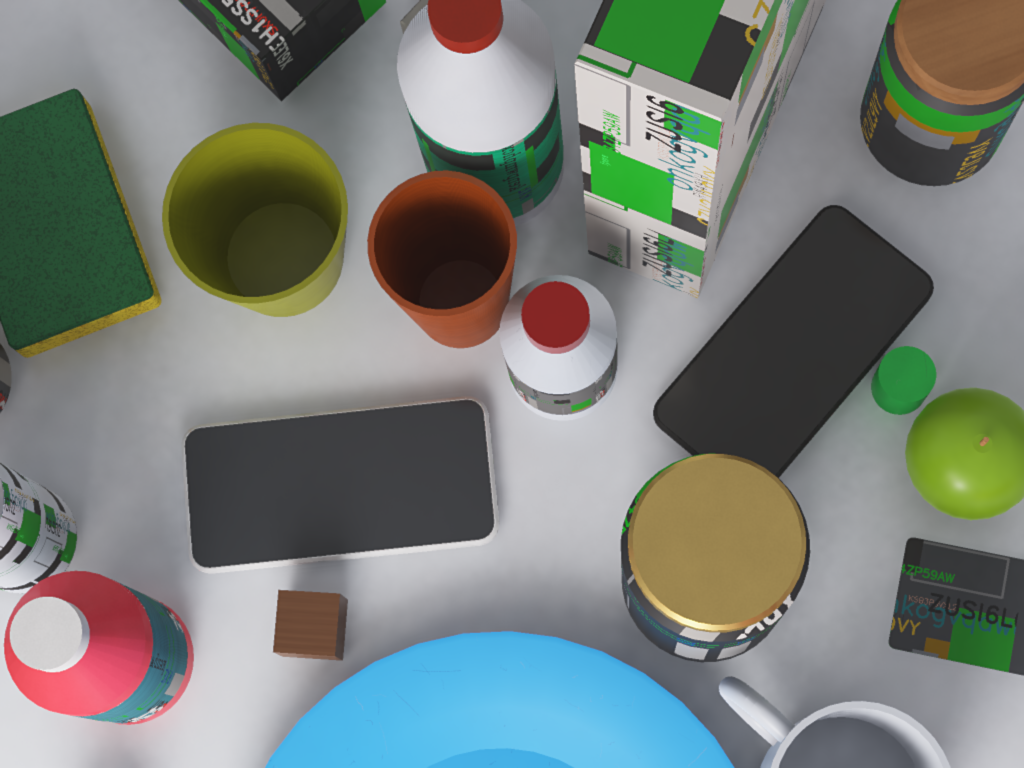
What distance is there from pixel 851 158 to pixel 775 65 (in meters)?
0.149

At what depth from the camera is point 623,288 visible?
3.477 feet

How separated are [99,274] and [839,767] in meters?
0.425

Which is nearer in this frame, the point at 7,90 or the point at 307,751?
the point at 307,751

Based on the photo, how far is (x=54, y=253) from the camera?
1052mm

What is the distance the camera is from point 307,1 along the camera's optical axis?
1.033 meters

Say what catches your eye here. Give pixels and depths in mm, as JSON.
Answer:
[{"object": "mug", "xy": [836, 734], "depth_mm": 1008}, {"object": "cup", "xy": [258, 218], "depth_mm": 1072}]

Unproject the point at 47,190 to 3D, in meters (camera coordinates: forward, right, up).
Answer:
(1.059, -0.228, 0.095)

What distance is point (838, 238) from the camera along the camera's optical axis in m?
1.050

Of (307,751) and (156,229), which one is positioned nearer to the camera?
(307,751)

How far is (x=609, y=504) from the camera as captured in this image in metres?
1.039

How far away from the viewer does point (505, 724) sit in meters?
1.014

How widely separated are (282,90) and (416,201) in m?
0.138

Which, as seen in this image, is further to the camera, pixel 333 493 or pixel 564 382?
pixel 333 493

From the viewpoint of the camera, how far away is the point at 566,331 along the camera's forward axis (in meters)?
0.941

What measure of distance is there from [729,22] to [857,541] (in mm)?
326

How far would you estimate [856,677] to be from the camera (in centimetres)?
101.7

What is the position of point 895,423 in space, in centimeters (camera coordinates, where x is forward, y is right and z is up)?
(103.9, 18.5, -1.9)
